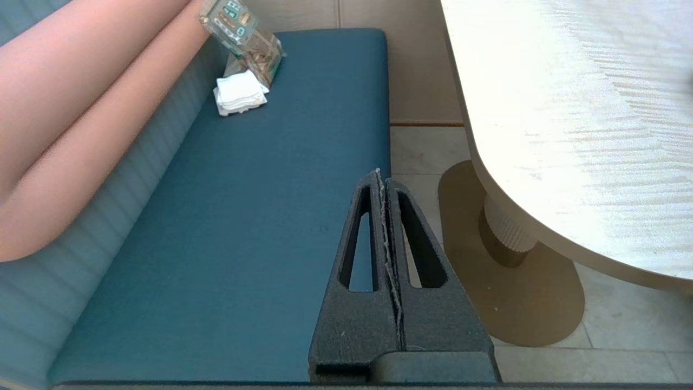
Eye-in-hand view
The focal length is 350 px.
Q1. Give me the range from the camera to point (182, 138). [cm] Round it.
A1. Maybe 98 centimeters.

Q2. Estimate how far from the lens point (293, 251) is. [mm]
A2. Approximately 705 millimeters.

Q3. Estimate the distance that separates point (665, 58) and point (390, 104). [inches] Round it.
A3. I'd say 51 inches.

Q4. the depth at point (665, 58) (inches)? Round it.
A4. I'd say 20 inches.

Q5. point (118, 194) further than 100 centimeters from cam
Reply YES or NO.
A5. NO

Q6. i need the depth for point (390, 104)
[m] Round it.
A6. That's 1.75 meters.

